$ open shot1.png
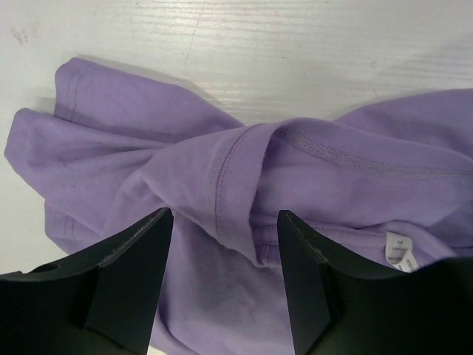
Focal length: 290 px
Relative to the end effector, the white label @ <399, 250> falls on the right.
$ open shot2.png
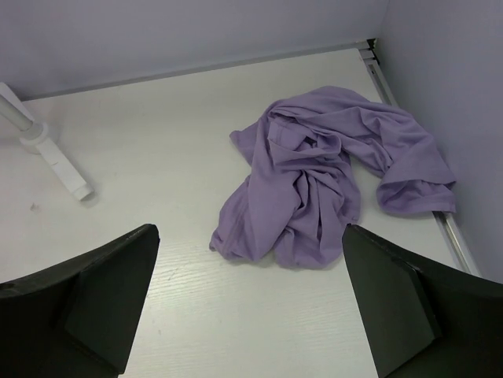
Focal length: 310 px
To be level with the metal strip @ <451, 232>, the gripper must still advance sixteen centimetres.
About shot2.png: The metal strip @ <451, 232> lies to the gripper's right.
